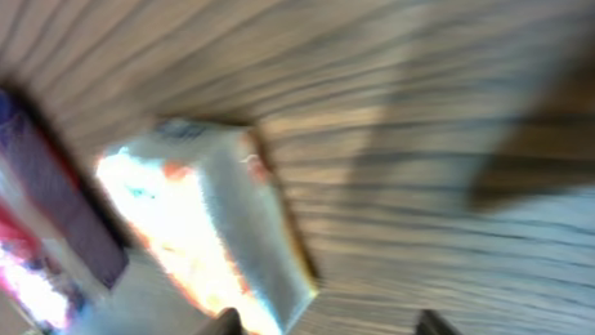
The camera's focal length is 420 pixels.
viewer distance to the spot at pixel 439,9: 7.3 centimeters
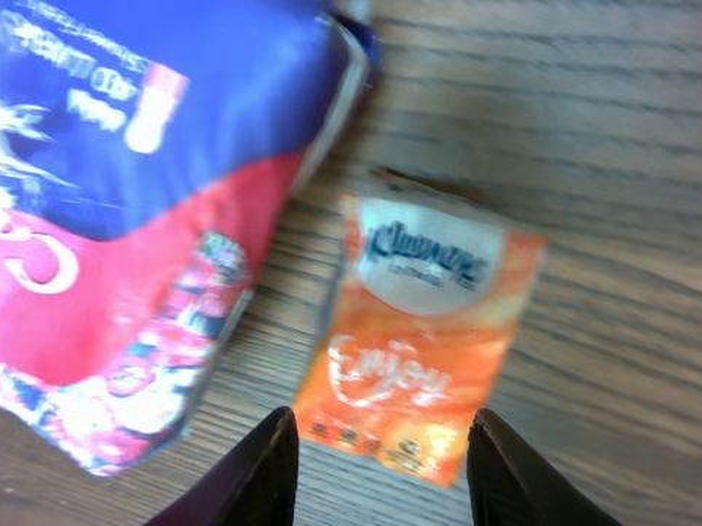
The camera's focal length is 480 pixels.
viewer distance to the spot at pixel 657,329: 13.0 centimeters
